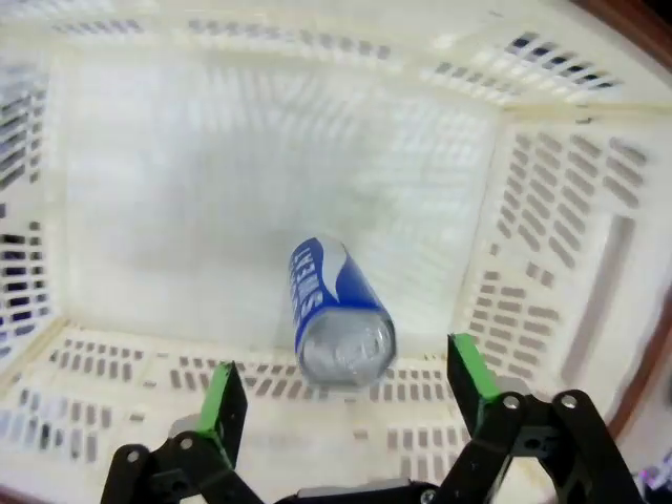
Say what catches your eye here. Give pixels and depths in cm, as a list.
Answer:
- blue can [338,316]: 18.0 cm

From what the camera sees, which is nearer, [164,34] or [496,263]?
[164,34]

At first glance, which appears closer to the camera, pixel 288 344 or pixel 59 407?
pixel 59 407

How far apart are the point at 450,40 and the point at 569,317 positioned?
171mm

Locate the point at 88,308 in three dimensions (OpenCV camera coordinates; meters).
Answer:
(-0.217, 0.044, 0.283)

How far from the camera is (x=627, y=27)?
8.3 centimetres

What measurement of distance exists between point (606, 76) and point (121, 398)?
0.336 metres

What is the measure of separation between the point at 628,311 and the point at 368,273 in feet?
0.655

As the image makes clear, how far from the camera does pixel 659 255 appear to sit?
0.138m

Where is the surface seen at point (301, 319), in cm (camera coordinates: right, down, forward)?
(-1.7, 3.1, 19.0)

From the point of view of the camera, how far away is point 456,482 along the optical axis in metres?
0.073

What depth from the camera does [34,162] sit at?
0.681 ft

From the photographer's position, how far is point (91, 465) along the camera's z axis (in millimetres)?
160

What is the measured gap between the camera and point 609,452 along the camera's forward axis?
0.229 feet

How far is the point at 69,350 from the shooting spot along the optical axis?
9.82 inches

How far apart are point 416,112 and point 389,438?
9.29 inches

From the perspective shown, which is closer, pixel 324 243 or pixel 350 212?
pixel 324 243

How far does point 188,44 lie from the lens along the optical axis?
0.224m
